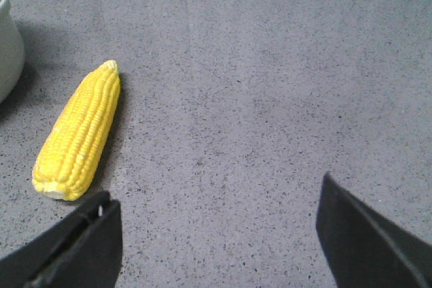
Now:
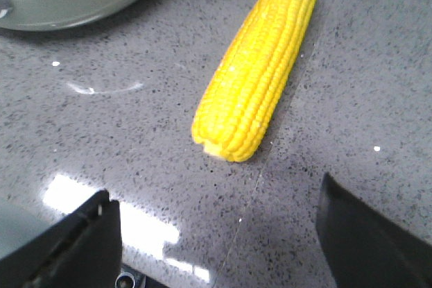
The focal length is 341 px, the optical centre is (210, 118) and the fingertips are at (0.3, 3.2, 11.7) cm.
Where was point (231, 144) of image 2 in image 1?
[61, 174]
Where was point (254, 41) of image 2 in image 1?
[71, 109]
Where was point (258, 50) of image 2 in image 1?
[74, 112]
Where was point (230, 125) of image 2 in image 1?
[57, 161]
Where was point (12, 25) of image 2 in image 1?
out of view
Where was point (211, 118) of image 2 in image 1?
[42, 163]
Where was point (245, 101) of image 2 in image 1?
[68, 143]
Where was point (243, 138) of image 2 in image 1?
[71, 167]
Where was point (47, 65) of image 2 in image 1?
out of view
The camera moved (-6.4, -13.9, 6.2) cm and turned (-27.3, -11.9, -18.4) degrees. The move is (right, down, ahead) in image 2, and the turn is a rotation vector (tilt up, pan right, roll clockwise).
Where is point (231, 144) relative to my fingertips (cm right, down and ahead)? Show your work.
Match in image 1: (61, 174)
Lens distortion: small
With the camera's turn undone = (61, 174) rotated by (27.3, 11.9, 18.4) degrees = (149, -28)
Parallax in y = -28 - 144 = -172 px
Pixels from centre = -28 - 118 = -146 px
Depth = (focal length · move down - pixels from centre · move ahead) / parallax = (341 · (-13.9) - (-146) · 6.2) / (-172) = (-4739.9 - (-905.2)) / (-172) = -3834.7 / (-172) = 22.3 cm
Right of the camera = (x - centre x) · depth / focal length = (231 - 210) · 22.3 / 341 = 1.4 cm
Down from the camera = (y - centre y) · depth / focal length = (144 - 118) · 22.3 / 341 = 1.7 cm
Offset = (right, down, depth) - fingertips = (1.4, 1.7, 22.3) - (0.3, 3.2, 11.7) = (1.1, -1.5, 10.6) cm
Would closing now pinch that exact spot? no
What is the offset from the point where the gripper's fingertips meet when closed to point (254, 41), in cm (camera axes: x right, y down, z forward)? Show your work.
Match in image 1: (71, 109)
Lens distortion: small
With the camera's turn undone = (71, 109) rotated by (27.3, 11.9, 18.4) degrees = (171, -100)
Parallax in y = -100 - 41 = -141 px
Pixels from centre = -100 - 118 = -218 px
Depth = (focal length · move down - pixels from centre · move ahead) / parallax = (341 · (-13.9) - (-218) · 6.2) / (-141) = (-4739.9 - (-1351.6)) / (-141) = -3388.3 / (-141) = 24.0 cm
Right of the camera = (x - centre x) · depth / focal length = (254 - 210) · 24.0 / 341 = 3.1 cm
Down from the camera = (y - centre y) · depth / focal length = (41 - 118) · 24.0 / 341 = -5.4 cm
Offset = (right, down, depth) - fingertips = (3.1, -5.4, 24.0) - (0.3, 3.2, 11.7) = (2.8, -8.6, 12.3) cm
Would closing now pinch that exact spot? no
